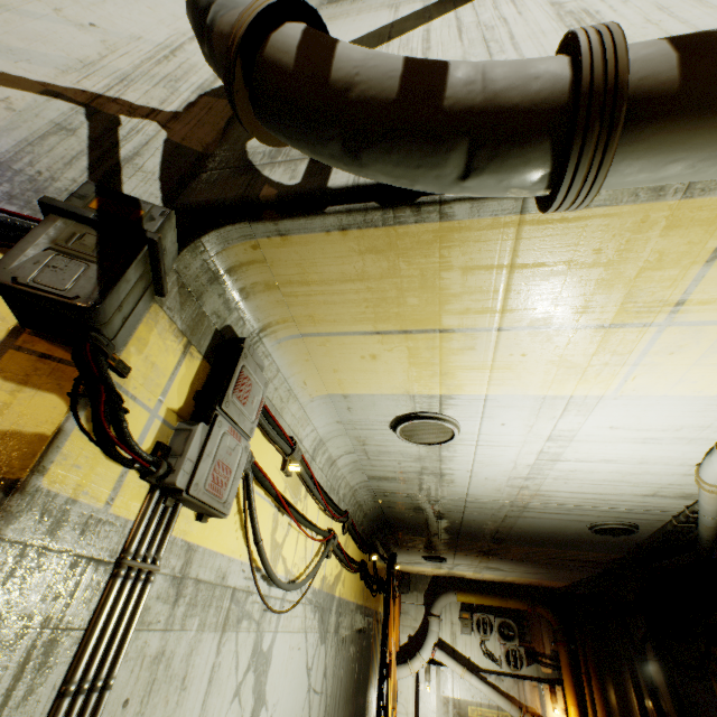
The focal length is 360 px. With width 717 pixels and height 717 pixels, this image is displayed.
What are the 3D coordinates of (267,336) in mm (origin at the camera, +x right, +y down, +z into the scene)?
(-826, -198, 3244)

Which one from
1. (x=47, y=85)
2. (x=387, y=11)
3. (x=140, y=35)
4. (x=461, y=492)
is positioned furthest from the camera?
(x=461, y=492)

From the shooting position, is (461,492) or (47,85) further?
(461,492)

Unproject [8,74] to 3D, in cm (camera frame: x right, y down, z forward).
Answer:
(-244, -198, 250)

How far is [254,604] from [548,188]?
3835 mm

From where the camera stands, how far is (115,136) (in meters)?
2.63

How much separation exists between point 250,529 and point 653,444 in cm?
460

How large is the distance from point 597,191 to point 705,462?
4543 millimetres

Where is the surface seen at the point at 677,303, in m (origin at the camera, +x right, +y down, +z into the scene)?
(2.27, -0.40, 2.56)

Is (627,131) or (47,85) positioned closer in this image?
(627,131)

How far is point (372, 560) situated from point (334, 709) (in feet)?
11.6

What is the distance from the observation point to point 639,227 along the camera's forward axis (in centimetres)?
215

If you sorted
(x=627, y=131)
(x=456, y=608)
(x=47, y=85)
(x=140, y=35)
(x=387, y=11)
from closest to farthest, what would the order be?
(x=627, y=131) → (x=47, y=85) → (x=140, y=35) → (x=387, y=11) → (x=456, y=608)

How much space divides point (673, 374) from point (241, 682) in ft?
15.0

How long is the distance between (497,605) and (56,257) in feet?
60.3

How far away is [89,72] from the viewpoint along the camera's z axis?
2.85 meters

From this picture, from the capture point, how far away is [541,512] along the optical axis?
688 cm

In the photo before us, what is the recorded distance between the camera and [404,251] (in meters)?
2.47

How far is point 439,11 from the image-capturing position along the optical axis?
14.8ft

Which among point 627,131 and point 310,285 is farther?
point 310,285

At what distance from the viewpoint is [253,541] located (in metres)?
3.08

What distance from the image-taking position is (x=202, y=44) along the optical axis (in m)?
1.96

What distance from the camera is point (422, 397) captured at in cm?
399
